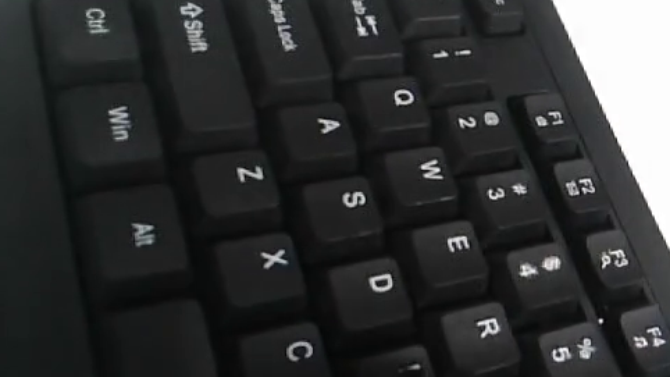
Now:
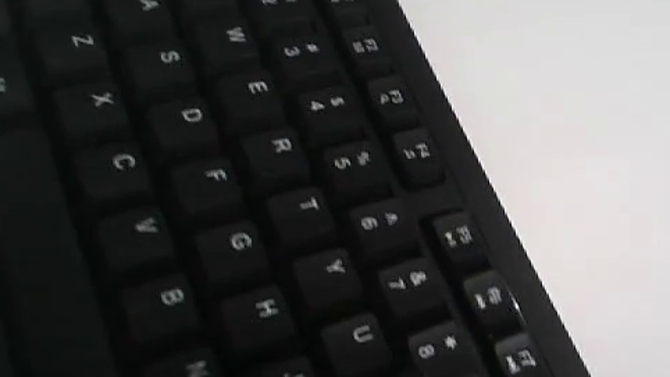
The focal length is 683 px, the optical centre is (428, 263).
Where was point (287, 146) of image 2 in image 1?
[495, 332]
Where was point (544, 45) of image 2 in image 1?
out of view
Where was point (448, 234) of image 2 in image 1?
out of view
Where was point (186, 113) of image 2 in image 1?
[376, 283]
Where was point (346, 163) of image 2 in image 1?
[567, 357]
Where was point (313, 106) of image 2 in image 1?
[525, 274]
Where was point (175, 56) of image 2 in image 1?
[363, 202]
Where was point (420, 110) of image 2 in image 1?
[646, 279]
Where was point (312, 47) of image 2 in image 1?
[520, 193]
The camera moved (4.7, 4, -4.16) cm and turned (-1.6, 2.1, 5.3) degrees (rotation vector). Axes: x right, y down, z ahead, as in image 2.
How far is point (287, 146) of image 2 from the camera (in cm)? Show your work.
In image 1: (495, 332)
Lens distortion: small
Without the rotation = (495, 332) rotated by (1.6, -2.1, -5.3) degrees = (475, 307)
Parallax in x = 475 - 287 = 188 px
Pixels from centre = 475 - 428 = 47 px
Depth = (focal length * move right - pixels from centre * move ahead) / parallax = (683 * 4.7 - 47 * (-4.16)) / 188 = (3210.1 - (-195.52)) / 188 = 3405.62 / 188 = 18.1 cm
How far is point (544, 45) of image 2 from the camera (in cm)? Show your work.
In image 1: out of view, so can't triangulate
Depth ~ 26.0 cm
